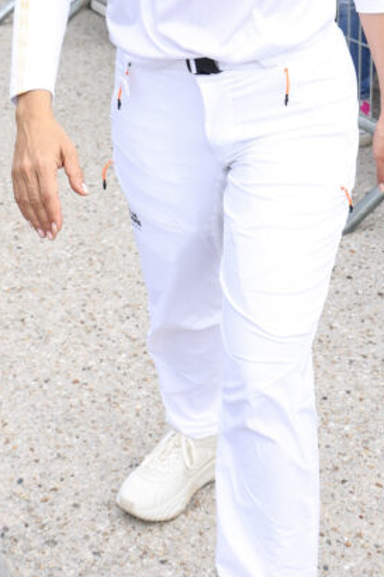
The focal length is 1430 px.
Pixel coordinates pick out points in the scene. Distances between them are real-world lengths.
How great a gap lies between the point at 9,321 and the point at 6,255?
0.52 metres

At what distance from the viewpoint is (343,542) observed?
346cm

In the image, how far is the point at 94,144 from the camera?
19.6ft

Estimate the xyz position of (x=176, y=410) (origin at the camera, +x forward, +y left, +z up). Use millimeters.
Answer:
(3472, 37, -287)

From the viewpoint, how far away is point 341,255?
5009 mm

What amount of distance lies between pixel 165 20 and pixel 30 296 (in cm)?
212

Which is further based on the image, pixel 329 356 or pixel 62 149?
pixel 329 356

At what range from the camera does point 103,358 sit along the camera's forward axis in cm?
427

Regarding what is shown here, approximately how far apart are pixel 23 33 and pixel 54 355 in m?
1.73

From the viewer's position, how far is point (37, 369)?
13.8ft

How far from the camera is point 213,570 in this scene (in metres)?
3.36

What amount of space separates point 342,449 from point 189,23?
5.10 feet

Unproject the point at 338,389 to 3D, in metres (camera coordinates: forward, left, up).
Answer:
(4.12, -0.41, -0.28)

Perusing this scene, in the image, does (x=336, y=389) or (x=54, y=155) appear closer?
(x=54, y=155)

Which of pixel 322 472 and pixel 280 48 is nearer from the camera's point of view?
pixel 280 48

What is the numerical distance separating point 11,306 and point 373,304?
1.15m

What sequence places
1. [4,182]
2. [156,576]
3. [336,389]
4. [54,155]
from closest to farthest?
1. [54,155]
2. [156,576]
3. [336,389]
4. [4,182]

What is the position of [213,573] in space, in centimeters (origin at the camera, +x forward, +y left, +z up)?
(336, -5, -64)

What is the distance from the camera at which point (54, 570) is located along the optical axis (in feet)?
11.0

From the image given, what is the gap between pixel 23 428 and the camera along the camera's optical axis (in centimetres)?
391

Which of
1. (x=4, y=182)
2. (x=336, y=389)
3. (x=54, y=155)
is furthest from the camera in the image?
(x=4, y=182)

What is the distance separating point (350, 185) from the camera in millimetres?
2814

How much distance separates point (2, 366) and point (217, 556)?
63.1 inches
